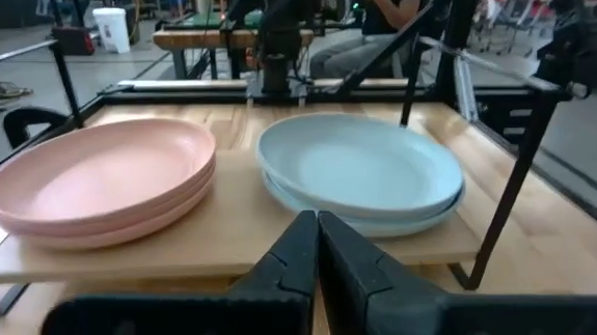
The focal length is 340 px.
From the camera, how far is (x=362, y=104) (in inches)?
28.73

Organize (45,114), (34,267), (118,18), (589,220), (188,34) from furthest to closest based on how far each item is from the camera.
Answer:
(118,18)
(188,34)
(45,114)
(589,220)
(34,267)

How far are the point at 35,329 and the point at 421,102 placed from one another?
0.739 m

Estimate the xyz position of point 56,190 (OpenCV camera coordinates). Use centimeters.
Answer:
(-23.1, 2.2, 31.1)

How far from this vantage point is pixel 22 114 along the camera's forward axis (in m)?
0.547

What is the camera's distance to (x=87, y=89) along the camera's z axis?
350.4 centimetres

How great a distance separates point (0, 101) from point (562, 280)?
14.420ft

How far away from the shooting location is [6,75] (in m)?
3.899

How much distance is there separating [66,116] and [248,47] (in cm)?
134.4

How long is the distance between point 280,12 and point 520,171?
0.324m

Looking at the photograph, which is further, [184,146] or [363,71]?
[363,71]

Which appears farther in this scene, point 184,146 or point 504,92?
point 504,92

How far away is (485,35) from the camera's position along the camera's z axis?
3787 millimetres

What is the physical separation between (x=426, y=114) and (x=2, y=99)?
414.6 cm

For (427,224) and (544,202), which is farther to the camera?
(544,202)

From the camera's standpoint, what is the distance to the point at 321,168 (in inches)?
14.17

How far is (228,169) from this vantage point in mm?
391

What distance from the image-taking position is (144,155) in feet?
1.264

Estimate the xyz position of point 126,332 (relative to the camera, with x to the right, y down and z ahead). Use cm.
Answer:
(-1.8, 1.7, 3.4)

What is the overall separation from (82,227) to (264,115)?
0.467 meters

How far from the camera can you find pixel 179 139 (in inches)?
15.58

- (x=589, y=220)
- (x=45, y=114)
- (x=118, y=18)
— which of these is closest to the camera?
(x=589, y=220)

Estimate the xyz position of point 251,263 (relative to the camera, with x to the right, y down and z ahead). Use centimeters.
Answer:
(-3.7, 7.7, 26.7)
